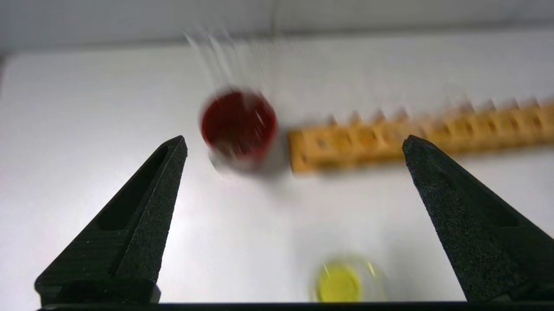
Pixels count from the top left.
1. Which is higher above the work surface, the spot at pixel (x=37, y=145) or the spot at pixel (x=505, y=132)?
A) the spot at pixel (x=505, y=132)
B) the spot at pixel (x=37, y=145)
A)
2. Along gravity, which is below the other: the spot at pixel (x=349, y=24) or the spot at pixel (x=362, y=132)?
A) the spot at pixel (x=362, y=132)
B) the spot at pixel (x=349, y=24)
B)
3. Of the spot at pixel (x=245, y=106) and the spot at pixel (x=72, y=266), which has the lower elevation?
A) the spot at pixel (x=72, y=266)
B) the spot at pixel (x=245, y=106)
B)
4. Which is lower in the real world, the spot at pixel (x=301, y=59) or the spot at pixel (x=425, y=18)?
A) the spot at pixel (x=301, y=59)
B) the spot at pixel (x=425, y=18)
A)
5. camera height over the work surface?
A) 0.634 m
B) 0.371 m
B)
